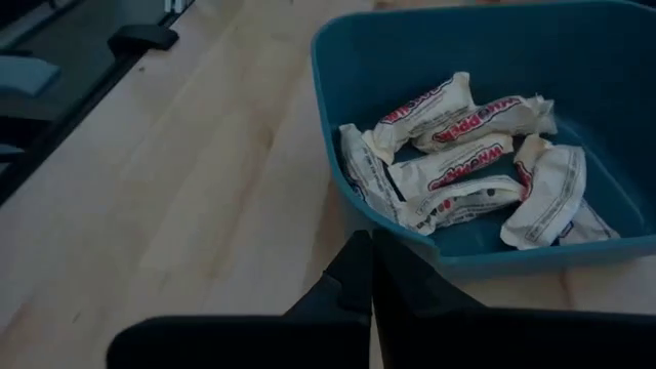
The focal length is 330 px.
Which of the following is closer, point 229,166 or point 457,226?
point 457,226

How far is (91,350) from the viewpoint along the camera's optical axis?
0.513ft

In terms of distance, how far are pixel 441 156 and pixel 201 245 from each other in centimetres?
15.1

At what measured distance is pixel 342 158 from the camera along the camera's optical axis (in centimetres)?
19.8

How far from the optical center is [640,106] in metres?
0.194

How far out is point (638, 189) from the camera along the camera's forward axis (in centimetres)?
19.9

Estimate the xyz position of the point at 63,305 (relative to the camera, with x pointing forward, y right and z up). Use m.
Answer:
(0.169, -0.137, -0.061)

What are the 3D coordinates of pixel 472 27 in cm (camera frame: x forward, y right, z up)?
(20.0, 8.5, 9.6)

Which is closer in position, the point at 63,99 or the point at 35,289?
the point at 35,289

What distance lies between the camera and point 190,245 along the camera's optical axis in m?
0.190

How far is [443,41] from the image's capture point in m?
0.203

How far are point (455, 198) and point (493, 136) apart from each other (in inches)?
2.33

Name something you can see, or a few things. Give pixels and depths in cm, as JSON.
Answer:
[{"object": "dark blue plastic bin", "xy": [431, 41], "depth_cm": 20.2}]

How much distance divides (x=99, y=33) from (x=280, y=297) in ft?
1.069

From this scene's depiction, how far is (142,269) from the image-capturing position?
0.592 feet

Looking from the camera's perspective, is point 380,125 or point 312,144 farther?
point 312,144

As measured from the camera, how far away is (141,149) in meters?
0.234

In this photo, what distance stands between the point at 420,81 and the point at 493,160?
6.9cm
